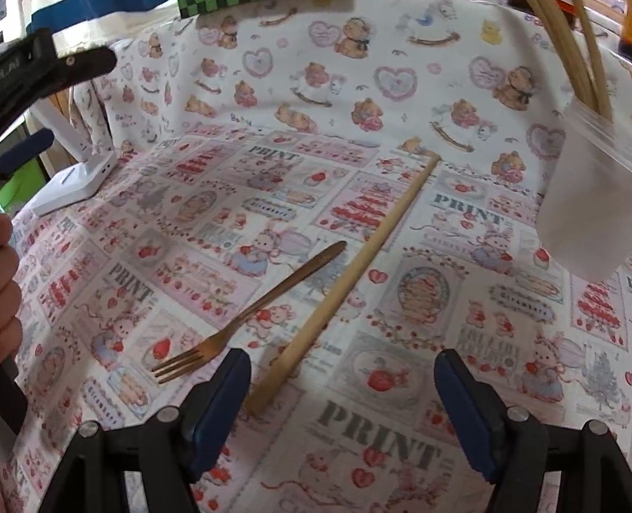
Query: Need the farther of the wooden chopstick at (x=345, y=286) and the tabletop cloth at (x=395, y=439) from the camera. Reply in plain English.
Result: Between the tabletop cloth at (x=395, y=439) and the wooden chopstick at (x=345, y=286), the one that lies farther from the camera is the wooden chopstick.
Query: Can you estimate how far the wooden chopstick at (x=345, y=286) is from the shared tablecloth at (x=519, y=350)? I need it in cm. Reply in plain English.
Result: distance from the shared tablecloth at (x=519, y=350) to the wooden chopstick at (x=345, y=286) is roughly 9.9cm
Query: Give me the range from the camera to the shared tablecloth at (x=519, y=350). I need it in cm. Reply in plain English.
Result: The range from the camera to the shared tablecloth at (x=519, y=350) is 12.3cm.
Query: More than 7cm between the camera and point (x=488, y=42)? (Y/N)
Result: Y
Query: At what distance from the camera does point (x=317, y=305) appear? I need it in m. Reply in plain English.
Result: The distance from the camera to point (x=317, y=305) is 0.151m.
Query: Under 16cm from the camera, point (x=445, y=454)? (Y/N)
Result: Y
